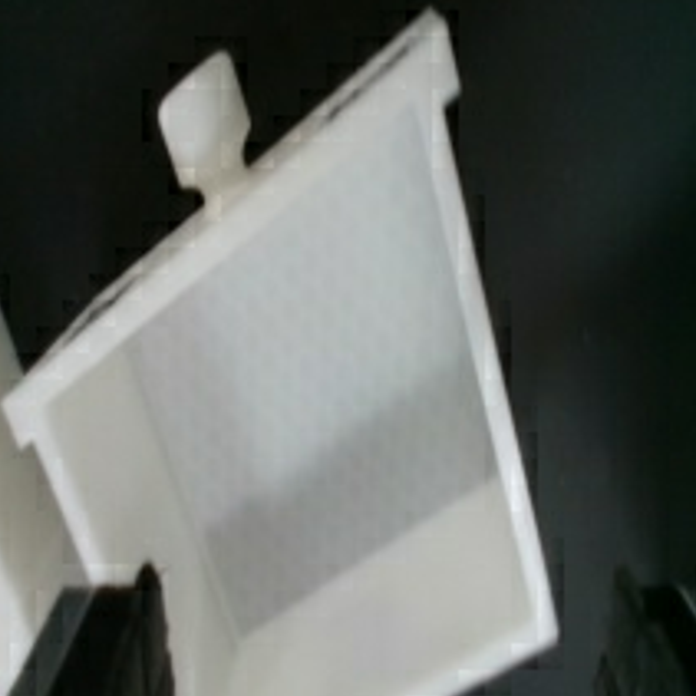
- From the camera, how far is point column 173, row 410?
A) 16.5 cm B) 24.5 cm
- A) 16.5 cm
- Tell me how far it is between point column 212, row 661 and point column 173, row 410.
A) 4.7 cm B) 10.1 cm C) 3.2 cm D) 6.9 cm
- A) 4.7 cm
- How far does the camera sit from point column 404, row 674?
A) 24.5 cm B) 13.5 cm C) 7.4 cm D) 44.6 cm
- B) 13.5 cm
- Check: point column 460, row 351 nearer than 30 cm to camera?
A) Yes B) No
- A) Yes
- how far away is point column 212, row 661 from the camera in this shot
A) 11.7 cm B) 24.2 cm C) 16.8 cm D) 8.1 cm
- C) 16.8 cm
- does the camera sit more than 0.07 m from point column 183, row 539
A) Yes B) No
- A) Yes
